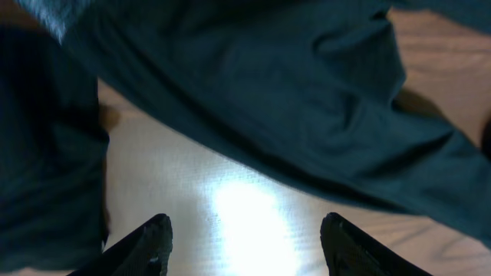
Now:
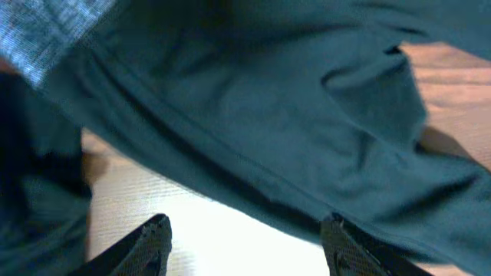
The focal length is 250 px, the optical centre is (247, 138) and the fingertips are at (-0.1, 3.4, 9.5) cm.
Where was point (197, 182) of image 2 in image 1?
[201, 135]
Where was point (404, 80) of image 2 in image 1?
[388, 44]
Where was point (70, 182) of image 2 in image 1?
[89, 129]
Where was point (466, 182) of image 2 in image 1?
[440, 141]
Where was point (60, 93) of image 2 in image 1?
[79, 49]
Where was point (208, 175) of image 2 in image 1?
[210, 130]
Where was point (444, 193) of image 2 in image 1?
[420, 151]
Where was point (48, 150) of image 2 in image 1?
[70, 101]
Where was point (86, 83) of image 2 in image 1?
[101, 40]
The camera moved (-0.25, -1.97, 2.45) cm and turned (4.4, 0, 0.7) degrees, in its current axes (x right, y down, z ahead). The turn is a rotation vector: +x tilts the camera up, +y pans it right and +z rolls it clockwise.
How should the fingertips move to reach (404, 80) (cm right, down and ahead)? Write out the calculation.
In image 1: (388, 44)
Lens distortion: small
Without the rotation = (388, 44) rotated by (-4.4, 0, -0.7) degrees = (383, 64)
Disparity in x = 383 - 404 = -21 px
Pixels from centre = 383 - 247 = 136 px
Depth = (focal length * move right - pixels from centre * move ahead) / disparity = (250 * (-0.25) - 136 * 2.45) / (-21) = (-62.5 - 333.2) / (-21) = -395.7 / (-21) = 18.8 cm
Right of the camera = (x - centre x) * depth / focal length = (404 - 247) * 18.8 / 250 = 11.8 cm
Down from the camera = (y - centre y) * depth / focal length = (80 - 138) * 18.8 / 250 = -4.4 cm
Offset = (right, down, depth) - fingertips = (11.8, -4.4, 18.8) - (-0.1, 3.4, 9.5) = (11.9, -7.8, 9.3) cm
Is that point where the fingertips would close? no
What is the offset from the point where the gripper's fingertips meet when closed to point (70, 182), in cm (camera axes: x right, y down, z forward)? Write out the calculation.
In image 1: (89, 129)
Lens distortion: small
Without the rotation = (89, 129) rotated by (-4.4, 0, -0.7) degrees = (89, 150)
Disparity in y = 150 - 182 = -32 px
Pixels from centre = 150 - 138 = 12 px
Depth = (focal length * move down - pixels from centre * move ahead) / disparity = (250 * (-1.97) - 12 * 2.45) / (-32) = (-492.5 - 29.4) / (-32) = -521.9 / (-32) = 16.3 cm
Right of the camera ~ -11.7 cm
Down from the camera ~ 3.0 cm
Offset = (right, down, depth) - fingertips = (-11.7, 3.0, 16.3) - (-0.1, 3.4, 9.5) = (-11.6, -0.4, 6.8) cm
Is that point where the fingertips would close? no
